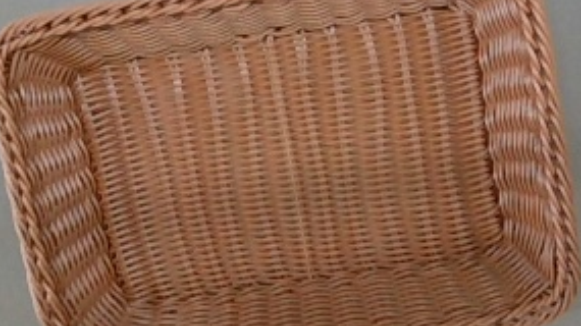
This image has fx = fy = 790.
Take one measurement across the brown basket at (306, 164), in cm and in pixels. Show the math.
Physical size ≈ 33.9 cm
Edges: (15, 212), (560, 124)
Size in pixels = √((560 - 15)² + (212 - 124)²) = 552 px
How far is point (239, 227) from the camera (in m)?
0.551
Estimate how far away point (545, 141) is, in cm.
47.4
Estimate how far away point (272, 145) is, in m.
0.542
